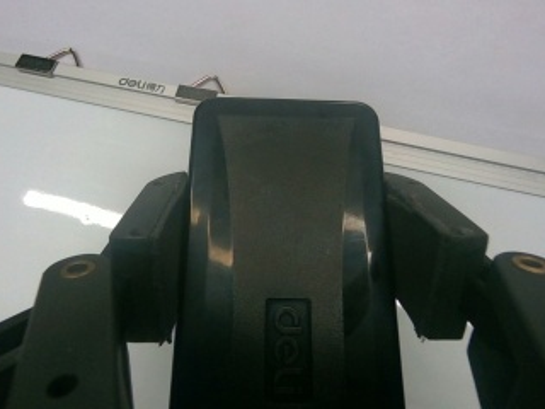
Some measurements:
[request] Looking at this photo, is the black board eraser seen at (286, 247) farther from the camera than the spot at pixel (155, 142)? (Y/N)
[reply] N
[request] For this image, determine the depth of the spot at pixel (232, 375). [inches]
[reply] It's about 2.9 in away.
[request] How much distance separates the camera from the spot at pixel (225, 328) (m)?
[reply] Its depth is about 0.077 m.
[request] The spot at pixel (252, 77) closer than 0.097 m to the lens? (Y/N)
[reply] N
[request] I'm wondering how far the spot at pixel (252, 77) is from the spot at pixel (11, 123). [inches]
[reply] Estimated: 4.5 in.
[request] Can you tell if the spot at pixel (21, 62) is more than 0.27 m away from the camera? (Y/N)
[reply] N
